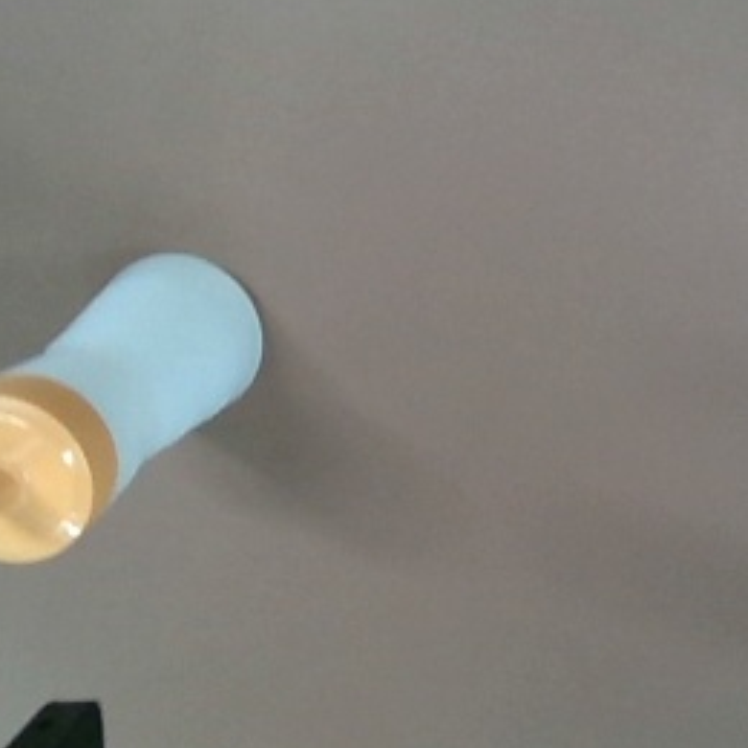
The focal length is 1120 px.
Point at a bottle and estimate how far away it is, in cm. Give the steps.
Pixel: (50, 438)
Opposite edges: (33, 361), (127, 484)
Span in the image = sqrt((127 - 33)^2 + (484 - 361)^2) = 155 px
Actual span: about 4.7 cm
Distance from the camera = focal length * actual span / span in the image = 1120 * 4.7 / 155 = 34.0 cm
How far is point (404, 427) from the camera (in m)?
0.470
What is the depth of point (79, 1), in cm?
43.3
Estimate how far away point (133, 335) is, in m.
0.378
